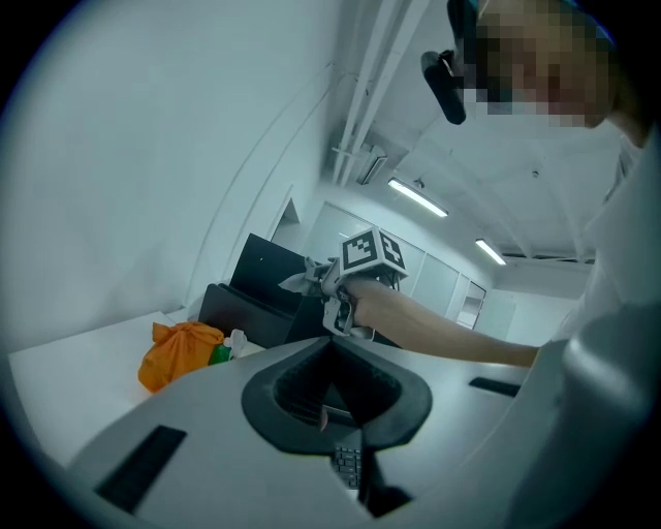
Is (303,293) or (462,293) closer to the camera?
(303,293)

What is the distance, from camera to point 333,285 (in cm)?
22.2

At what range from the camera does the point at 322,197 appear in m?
2.884

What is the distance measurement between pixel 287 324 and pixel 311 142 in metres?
1.819

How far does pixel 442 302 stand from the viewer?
10.286 feet

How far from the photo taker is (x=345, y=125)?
208.5 cm

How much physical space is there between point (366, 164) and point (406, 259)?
200.4cm

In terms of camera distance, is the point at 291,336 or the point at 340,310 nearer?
the point at 340,310

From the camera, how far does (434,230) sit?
313.3 cm

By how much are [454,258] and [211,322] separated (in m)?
4.416

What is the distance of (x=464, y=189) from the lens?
2303 millimetres

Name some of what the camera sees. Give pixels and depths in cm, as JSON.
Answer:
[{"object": "monitor", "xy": [259, 282], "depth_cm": 59.1}, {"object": "cloth", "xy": [305, 280], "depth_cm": 34.0}]

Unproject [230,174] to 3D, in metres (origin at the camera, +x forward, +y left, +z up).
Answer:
(0.653, 0.495, 0.447)

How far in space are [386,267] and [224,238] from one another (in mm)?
972

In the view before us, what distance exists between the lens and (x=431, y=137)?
1.756 metres

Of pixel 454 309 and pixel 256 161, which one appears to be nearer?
pixel 256 161

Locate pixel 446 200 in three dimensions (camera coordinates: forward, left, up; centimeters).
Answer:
(288.1, -262.8, 137.4)

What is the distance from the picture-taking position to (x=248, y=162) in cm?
73.1
